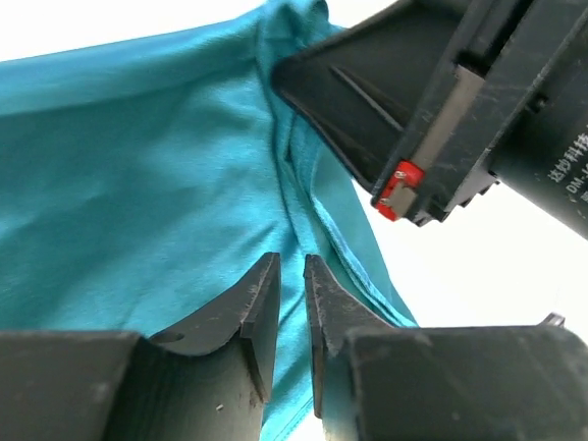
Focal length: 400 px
What's the length of the vector from the point at 352,214 to the point at 394,257 in centimetres?
7.6 cm.
The point at 482,184 is how far from the camera in centimetres?
12.5 cm.
Can you tell how far the point at 548,80 is from the camera in centimetres?
9.3 cm.
